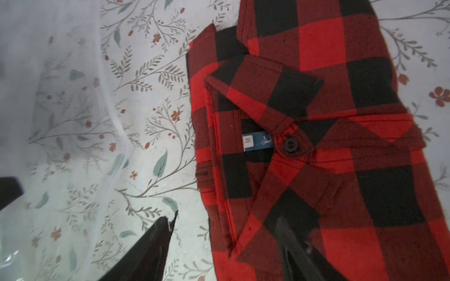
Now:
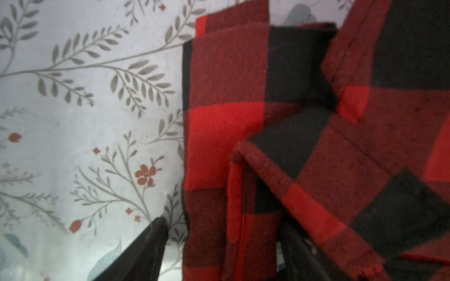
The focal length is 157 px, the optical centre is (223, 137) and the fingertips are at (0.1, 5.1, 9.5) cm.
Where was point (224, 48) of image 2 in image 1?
[199, 48]
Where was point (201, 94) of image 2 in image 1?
[193, 70]
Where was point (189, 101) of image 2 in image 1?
[190, 75]
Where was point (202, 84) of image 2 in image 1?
[193, 66]
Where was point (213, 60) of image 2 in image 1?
[196, 54]
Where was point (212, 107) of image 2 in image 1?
[199, 71]
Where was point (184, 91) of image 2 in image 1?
[187, 72]
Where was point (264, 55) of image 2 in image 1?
[213, 44]
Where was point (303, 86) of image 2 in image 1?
[235, 50]
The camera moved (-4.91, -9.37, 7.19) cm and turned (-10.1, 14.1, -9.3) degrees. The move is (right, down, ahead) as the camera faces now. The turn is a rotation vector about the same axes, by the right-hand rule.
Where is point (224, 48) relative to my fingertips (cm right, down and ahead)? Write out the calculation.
In image 1: (199, 48)
Lens distortion: small, but non-square pixels can throw off triangulation
Estimated depth ~ 8.4 cm
Right of the camera ~ 0.1 cm
Down from the camera ~ -4.5 cm
Offset = (right, down, depth) - fingertips = (0.1, -4.5, 8.4) - (0.1, 5.1, 9.5) = (0.0, -9.6, -1.1) cm
Would closing now pinch that exact spot? no
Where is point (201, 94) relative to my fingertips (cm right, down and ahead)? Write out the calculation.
In image 1: (193, 70)
Lens distortion: small, but non-square pixels can throw off triangulation
Estimated depth ~ 8.6 cm
Right of the camera ~ -1.2 cm
Down from the camera ~ -2.2 cm
Offset = (right, down, depth) - fingertips = (-1.2, -2.2, 8.6) - (0.1, 5.1, 9.5) = (-1.3, -7.3, -0.9) cm
Would closing now pinch that exact spot? no
